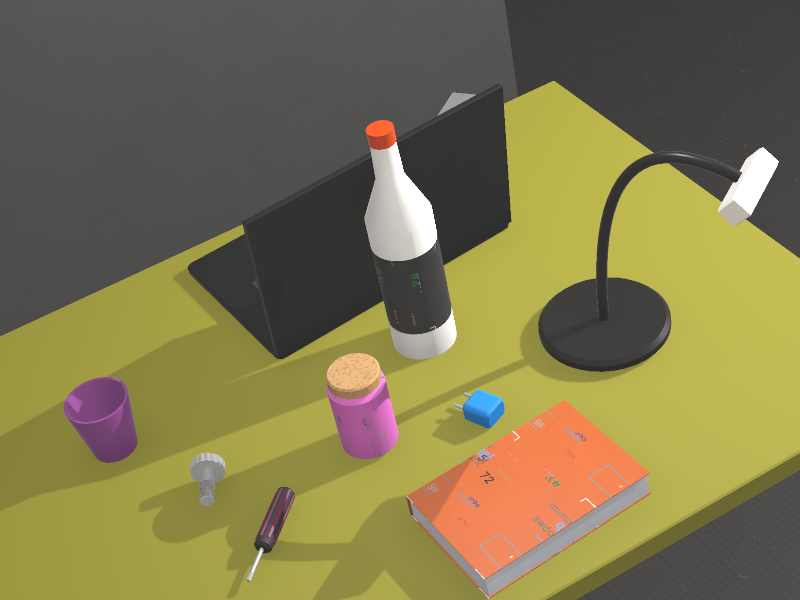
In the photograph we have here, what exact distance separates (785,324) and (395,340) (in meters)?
0.445

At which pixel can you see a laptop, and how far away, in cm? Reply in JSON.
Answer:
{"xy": [331, 238], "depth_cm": 166.4}

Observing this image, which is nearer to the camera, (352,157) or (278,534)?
(278,534)

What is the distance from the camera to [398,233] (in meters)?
1.573

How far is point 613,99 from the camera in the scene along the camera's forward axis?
364.2cm

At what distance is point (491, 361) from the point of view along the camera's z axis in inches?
65.78

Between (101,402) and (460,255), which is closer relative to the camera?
(101,402)

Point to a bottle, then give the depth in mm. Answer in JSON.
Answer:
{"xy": [407, 254], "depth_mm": 1592}

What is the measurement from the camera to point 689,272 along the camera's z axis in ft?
5.670

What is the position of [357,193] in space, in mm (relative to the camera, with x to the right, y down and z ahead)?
(-48, -121, 1647)

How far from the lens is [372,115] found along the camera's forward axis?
2.141 metres

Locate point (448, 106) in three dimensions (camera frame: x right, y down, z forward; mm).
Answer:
(67, -266, 1991)

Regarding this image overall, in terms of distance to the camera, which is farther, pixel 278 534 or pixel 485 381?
pixel 485 381

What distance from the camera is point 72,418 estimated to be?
162.9 centimetres

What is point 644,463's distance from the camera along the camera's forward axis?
151.4 centimetres

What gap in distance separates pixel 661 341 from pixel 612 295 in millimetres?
95

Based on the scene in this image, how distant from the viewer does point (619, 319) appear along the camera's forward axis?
166.1 cm

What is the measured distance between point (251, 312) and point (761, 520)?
1.192m

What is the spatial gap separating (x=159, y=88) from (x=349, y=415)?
2.089ft
